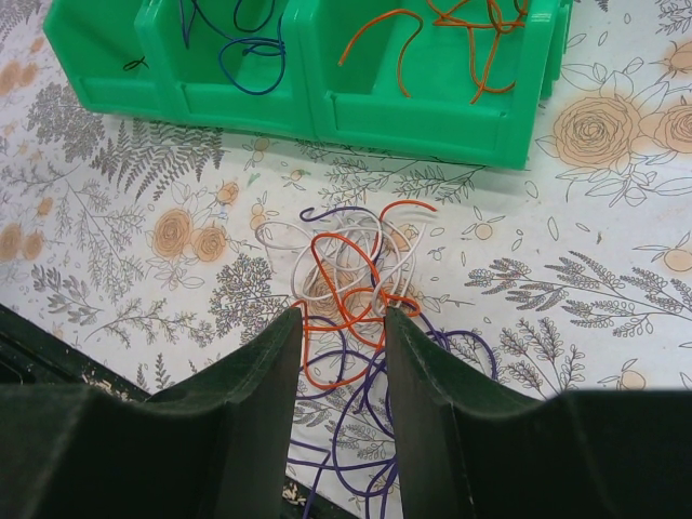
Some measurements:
- Please identify which of point (351, 223) and point (34, 353) is nearest the camera. Answer in JSON.
- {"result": "point (351, 223)"}
- quick q: point (410, 191) under 40 cm from the cam? Answer in JSON.
- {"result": true}
- How far from the camera would you say point (201, 200) is, in centimetres? Answer in JSON.
- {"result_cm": 32.3}
- Say whether point (484, 170) is located less than 40 cm from the camera that shot this. Answer in JSON.
- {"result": true}
